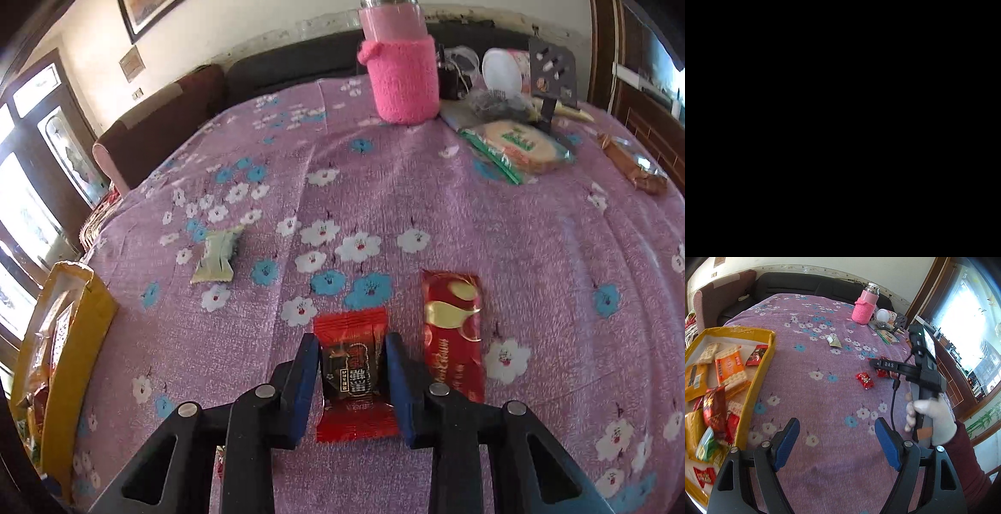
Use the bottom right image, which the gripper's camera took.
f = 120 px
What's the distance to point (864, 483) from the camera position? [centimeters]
approx. 13.4 cm
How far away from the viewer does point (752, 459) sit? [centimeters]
approx. 5.8 cm
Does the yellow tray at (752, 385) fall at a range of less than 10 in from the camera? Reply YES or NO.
YES
